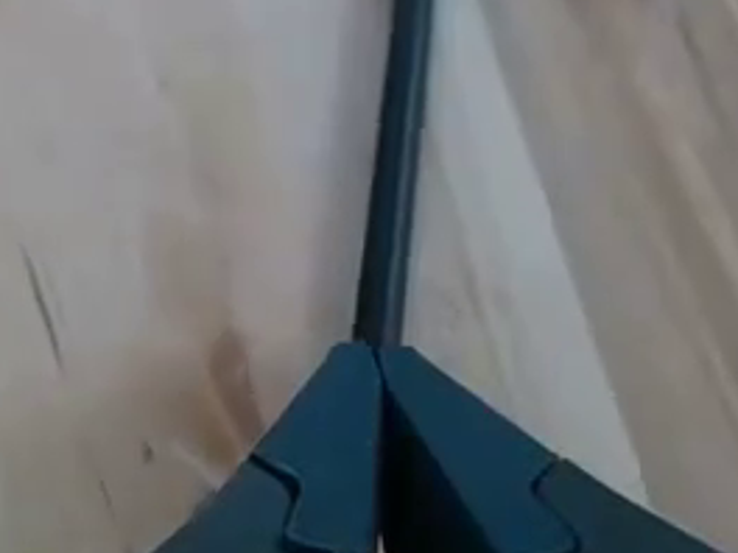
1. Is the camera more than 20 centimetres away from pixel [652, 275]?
no
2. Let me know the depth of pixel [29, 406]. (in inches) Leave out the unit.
4.9
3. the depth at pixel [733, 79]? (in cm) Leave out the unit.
11.7
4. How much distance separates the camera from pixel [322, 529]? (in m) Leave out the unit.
0.064
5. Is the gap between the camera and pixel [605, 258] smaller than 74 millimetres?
no
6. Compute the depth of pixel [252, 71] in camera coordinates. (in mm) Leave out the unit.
126
